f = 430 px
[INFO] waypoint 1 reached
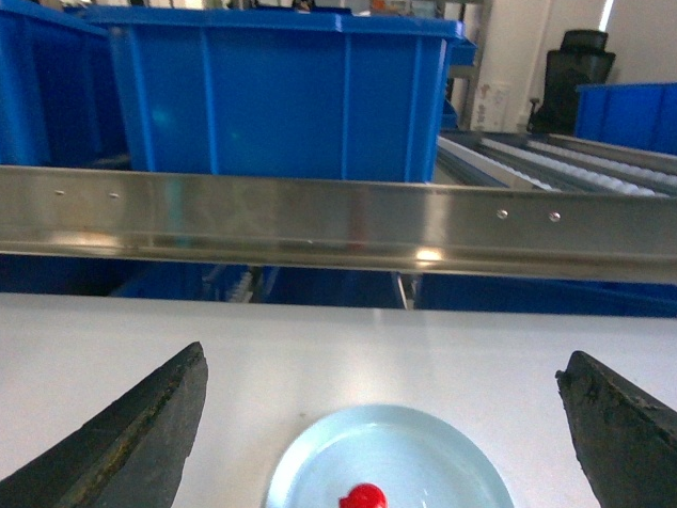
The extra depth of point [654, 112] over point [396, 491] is 24.2 in.
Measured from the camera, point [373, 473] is 13.7 in away.
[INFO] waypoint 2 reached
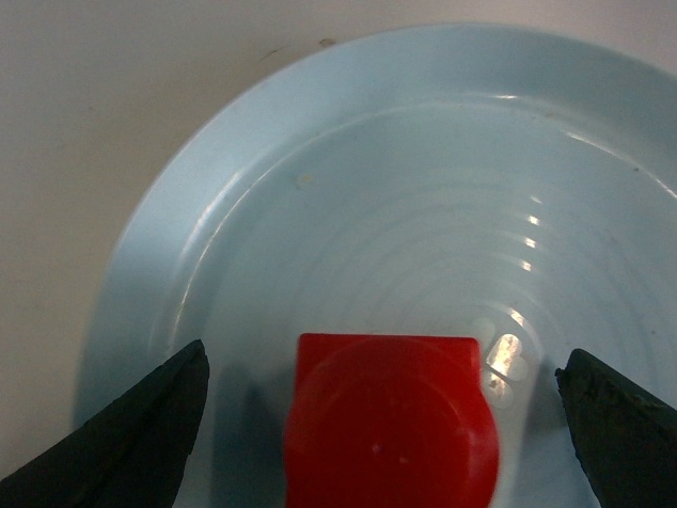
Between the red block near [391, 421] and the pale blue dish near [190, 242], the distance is 3.0 in.
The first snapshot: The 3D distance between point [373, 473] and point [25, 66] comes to 20.5 in.
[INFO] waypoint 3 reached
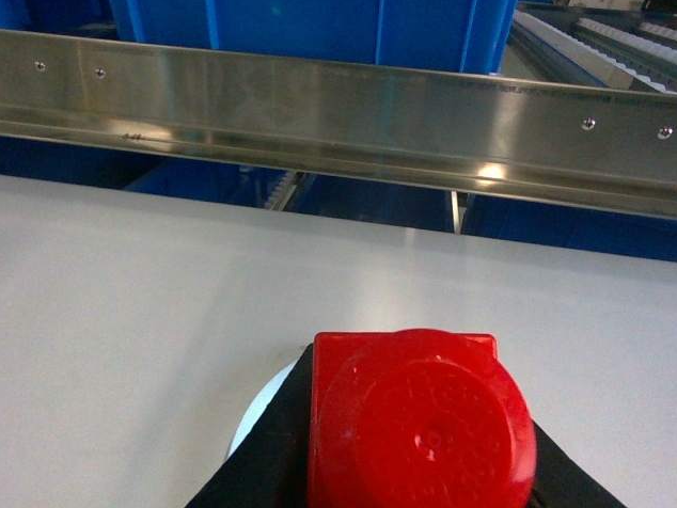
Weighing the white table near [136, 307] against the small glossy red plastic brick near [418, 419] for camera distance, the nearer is the small glossy red plastic brick.
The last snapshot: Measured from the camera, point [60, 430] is 12.1 in away.
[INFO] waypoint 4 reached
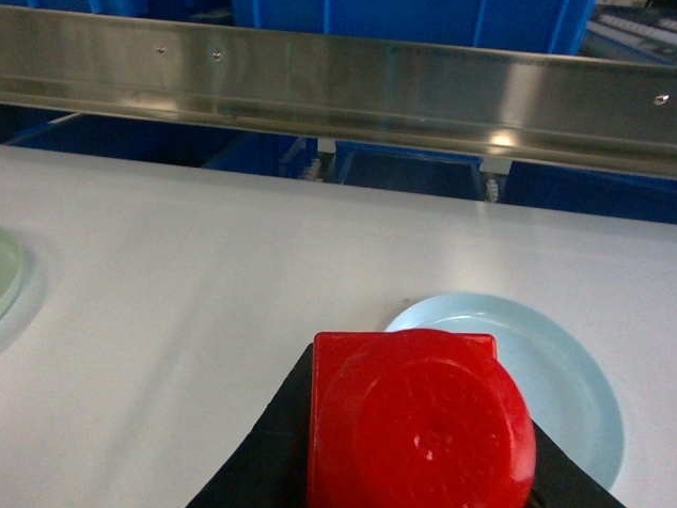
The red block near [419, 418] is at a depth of 2.3 in.
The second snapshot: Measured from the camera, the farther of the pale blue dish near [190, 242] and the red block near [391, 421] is the pale blue dish.
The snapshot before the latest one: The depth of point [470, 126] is 13.8 in.
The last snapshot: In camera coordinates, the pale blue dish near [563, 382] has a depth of 12.9 in.
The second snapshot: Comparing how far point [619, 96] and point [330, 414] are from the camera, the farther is point [619, 96].
